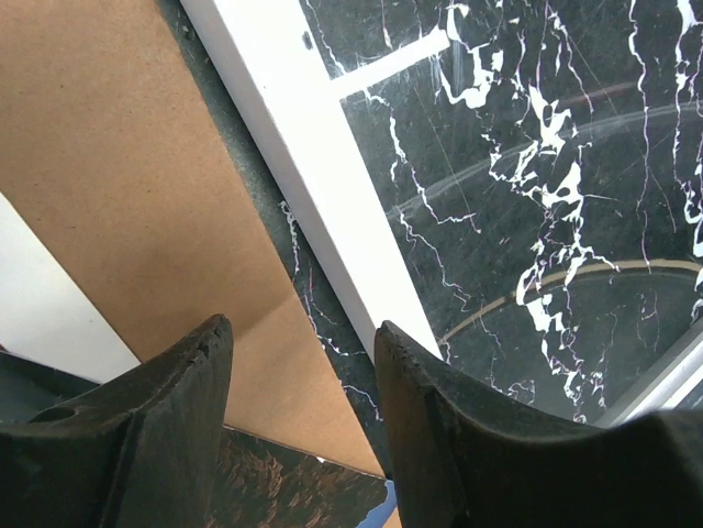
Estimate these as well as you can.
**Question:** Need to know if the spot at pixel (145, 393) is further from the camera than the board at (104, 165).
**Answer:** No

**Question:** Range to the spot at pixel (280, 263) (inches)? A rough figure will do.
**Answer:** 6 in

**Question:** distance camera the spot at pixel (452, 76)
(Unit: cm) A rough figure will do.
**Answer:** 18 cm

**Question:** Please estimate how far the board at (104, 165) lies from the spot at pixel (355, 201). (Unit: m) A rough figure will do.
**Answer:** 0.07 m

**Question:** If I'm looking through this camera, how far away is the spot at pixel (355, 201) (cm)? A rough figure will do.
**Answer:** 14 cm

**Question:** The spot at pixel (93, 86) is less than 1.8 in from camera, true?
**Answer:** No

